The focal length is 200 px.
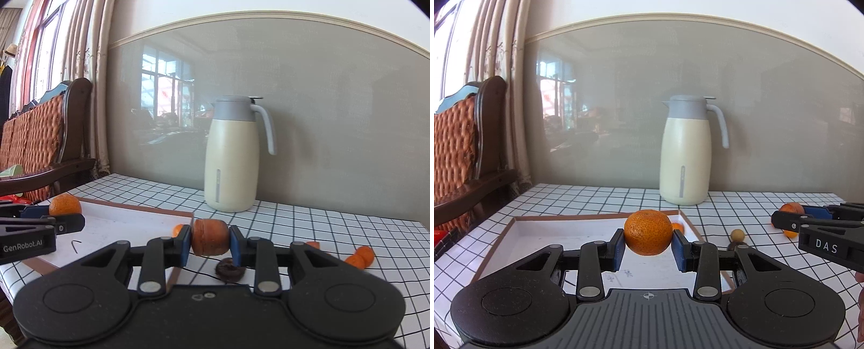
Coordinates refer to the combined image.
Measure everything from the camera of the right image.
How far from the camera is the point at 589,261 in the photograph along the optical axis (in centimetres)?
8.1

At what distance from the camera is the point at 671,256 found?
0.324m

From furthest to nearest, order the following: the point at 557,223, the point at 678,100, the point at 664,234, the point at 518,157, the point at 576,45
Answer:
the point at 518,157
the point at 576,45
the point at 678,100
the point at 557,223
the point at 664,234

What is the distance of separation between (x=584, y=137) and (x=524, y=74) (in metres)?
0.365

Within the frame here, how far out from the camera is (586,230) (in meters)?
0.364

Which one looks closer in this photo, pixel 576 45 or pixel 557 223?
pixel 557 223

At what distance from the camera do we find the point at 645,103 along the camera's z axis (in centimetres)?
57.6

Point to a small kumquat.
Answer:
(678, 228)

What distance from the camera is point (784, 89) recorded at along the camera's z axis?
509 mm

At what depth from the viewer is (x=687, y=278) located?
275 mm

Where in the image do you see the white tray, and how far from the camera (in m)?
(563,233), 0.357 m

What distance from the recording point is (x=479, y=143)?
0.462m

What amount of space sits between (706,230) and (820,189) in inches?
24.15

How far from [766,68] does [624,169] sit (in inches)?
23.35

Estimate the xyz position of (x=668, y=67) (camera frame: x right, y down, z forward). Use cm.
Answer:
(5.6, -35.6, 53.2)

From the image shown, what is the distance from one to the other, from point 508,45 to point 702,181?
2.700 feet

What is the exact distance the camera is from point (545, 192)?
1.877ft

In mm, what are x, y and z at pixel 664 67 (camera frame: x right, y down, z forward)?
(45, -357, 533)

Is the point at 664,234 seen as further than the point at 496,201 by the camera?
No

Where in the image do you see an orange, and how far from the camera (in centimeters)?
(648,232), 13.4 centimeters
